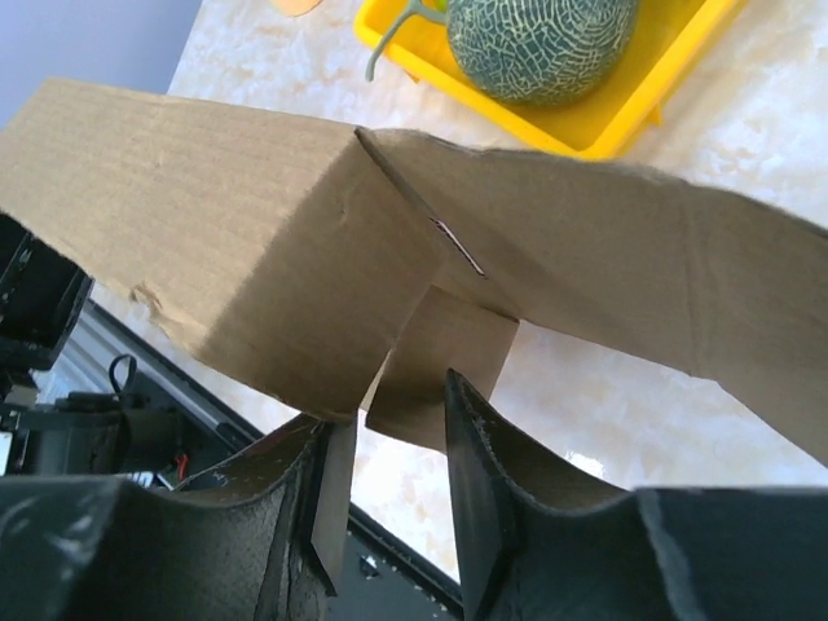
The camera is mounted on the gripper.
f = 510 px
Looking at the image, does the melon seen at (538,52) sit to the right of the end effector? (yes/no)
yes
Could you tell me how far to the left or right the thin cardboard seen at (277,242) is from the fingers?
2.0 cm to the left
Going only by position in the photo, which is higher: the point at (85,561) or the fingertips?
the fingertips
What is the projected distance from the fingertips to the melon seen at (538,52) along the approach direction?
22.2 cm
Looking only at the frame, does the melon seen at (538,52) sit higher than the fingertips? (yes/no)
yes
